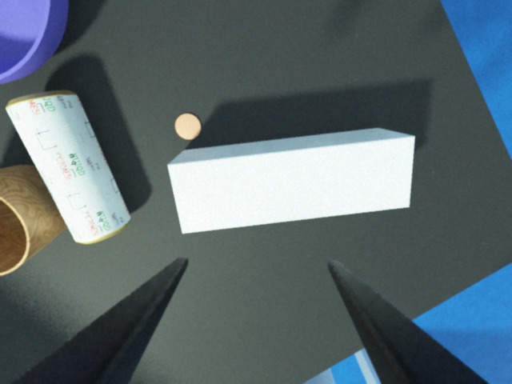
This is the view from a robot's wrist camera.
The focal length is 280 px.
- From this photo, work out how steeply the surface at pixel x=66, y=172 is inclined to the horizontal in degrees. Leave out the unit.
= 16
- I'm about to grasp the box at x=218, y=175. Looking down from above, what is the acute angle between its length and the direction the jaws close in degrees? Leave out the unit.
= 7
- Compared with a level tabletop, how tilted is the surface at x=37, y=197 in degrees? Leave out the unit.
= 88
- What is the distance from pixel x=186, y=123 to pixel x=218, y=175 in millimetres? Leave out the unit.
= 82
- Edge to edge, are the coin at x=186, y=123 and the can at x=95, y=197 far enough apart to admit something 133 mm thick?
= No.
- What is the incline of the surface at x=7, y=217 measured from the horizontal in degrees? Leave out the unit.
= 0
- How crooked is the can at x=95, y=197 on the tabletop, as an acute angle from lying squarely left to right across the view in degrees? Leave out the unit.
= 76
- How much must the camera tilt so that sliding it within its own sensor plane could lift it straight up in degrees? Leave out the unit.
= 71
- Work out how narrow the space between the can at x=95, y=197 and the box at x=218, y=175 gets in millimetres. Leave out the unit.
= 62
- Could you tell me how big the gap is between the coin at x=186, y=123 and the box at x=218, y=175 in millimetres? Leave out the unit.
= 10
